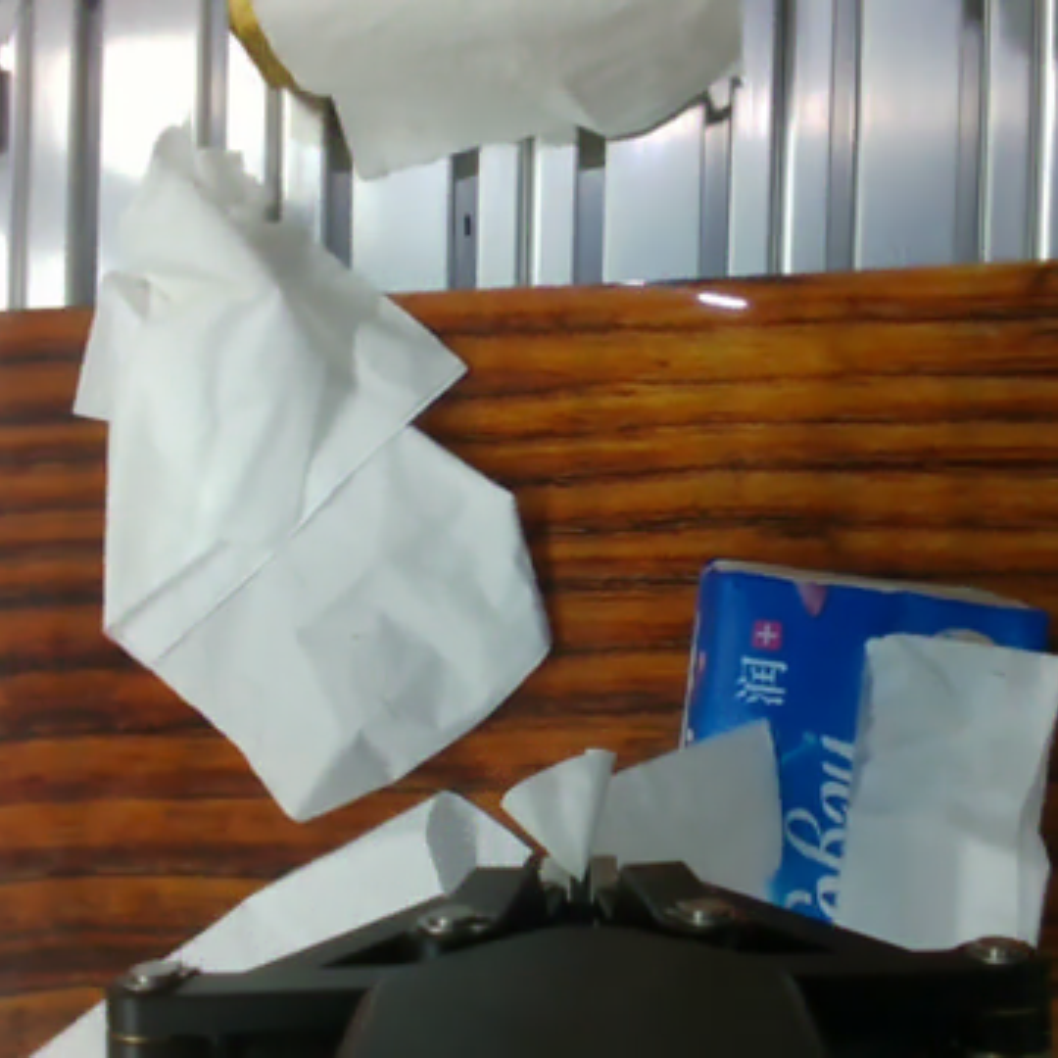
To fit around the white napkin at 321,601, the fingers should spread 6.8 in.
